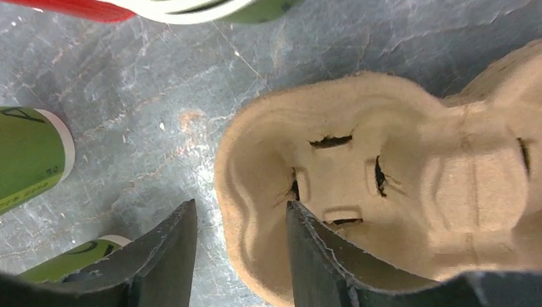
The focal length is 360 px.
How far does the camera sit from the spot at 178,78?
240 millimetres.
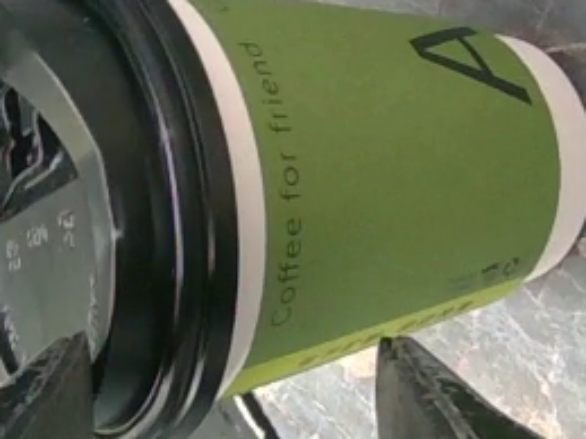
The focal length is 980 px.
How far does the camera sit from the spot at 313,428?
307 millimetres.
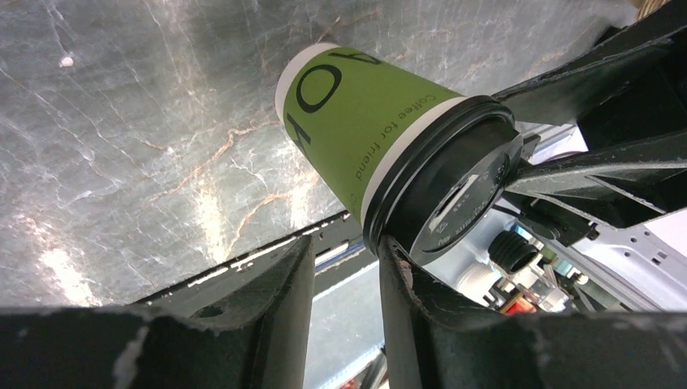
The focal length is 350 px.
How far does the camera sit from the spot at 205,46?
162 millimetres.
